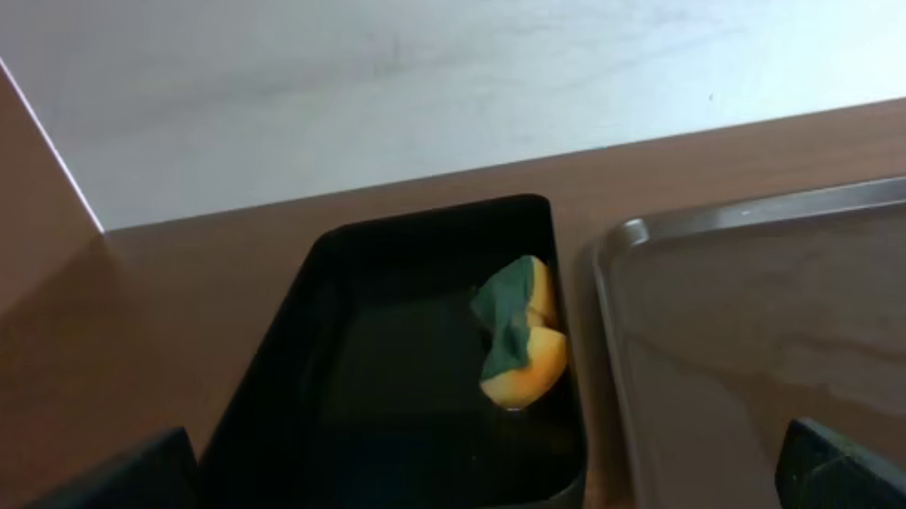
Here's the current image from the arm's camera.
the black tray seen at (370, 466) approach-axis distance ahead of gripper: 160 millimeters
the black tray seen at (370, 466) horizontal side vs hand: left
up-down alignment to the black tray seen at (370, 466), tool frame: 171 millimeters down
